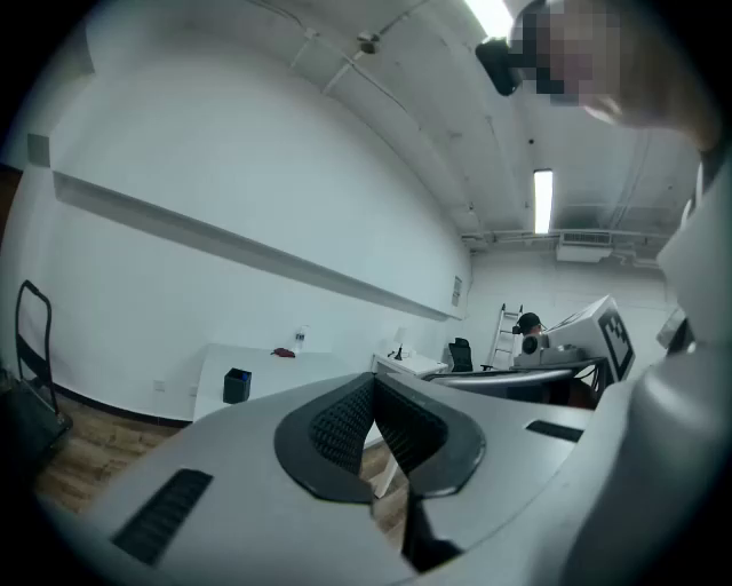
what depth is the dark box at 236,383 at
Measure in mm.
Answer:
The camera is separated from the dark box at 236,383 by 484 mm.
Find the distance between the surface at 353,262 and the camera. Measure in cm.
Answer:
The camera is separated from the surface at 353,262 by 123.3 cm.
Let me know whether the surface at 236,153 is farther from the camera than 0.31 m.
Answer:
yes
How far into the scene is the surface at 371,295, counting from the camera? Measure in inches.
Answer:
From where the picture was taken, the surface at 371,295 is about 61.5 in away.
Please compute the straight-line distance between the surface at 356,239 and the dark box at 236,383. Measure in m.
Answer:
As the crow flies, the surface at 356,239 to the dark box at 236,383 is 1.100 m.
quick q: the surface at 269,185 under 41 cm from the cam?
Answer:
no
